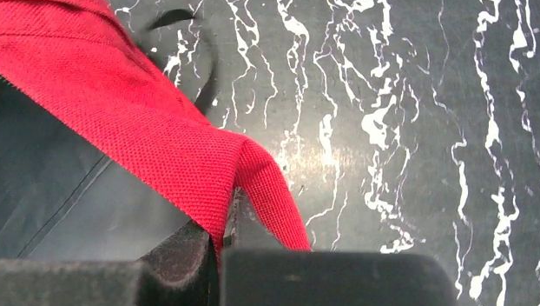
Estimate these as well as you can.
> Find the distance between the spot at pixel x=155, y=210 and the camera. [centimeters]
roughly 33.1 cm
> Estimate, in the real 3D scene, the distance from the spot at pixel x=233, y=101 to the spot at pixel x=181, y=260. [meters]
roughly 0.341 m
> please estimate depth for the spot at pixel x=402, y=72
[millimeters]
roughly 418 mm
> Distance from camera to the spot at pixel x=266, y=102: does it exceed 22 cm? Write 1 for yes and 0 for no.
1
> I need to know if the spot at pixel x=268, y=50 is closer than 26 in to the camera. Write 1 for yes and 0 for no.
1
